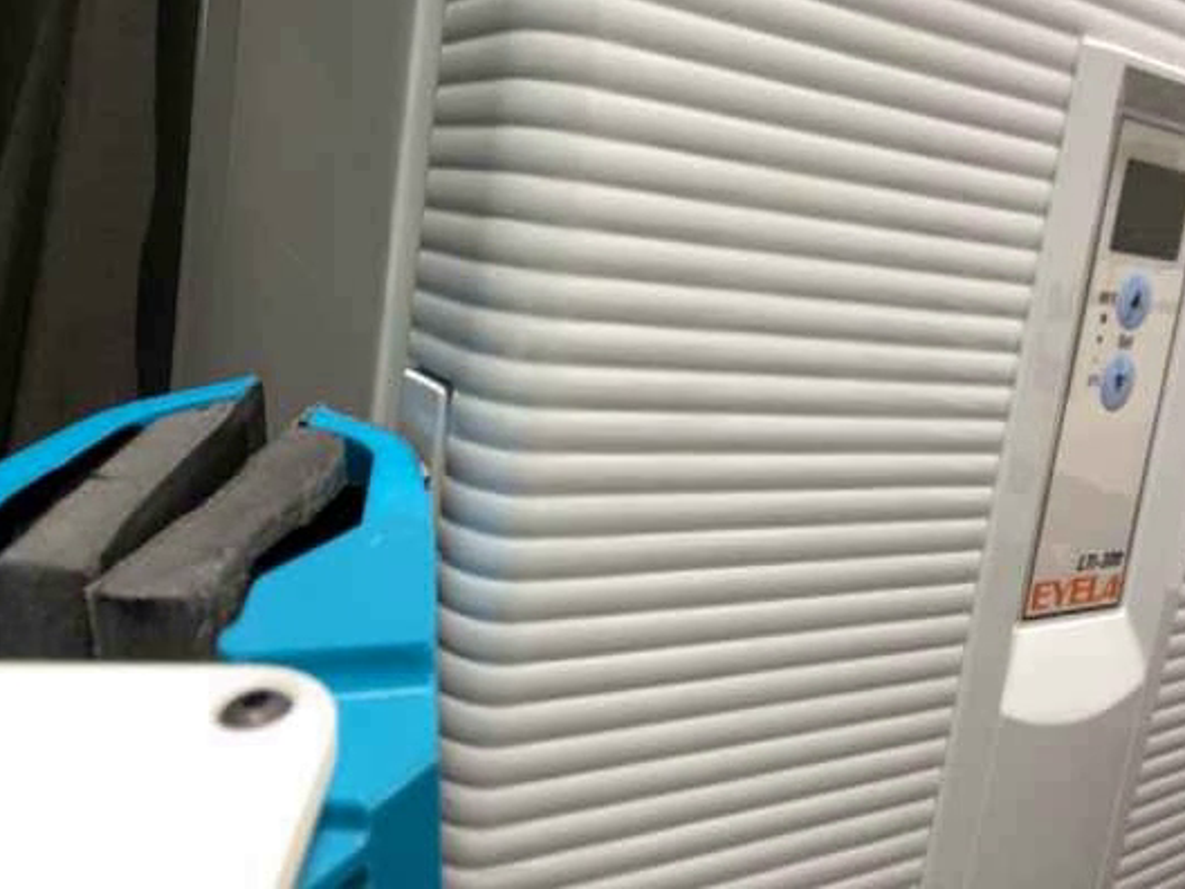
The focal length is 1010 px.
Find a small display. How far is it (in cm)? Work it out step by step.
Location: (1154, 203)
Endpoints: (1143, 254), (1161, 166)
Size in the image = √((1161 − 1143)² + (254 − 166)²) = 90 px
Actual size ≈ 2.0 cm
Distance from the camera = focal length × actual size / size in the image = 1010 × 2.0 / 90 = 22.4 cm
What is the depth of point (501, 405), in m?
0.162
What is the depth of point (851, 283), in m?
0.185
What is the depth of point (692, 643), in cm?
18.2
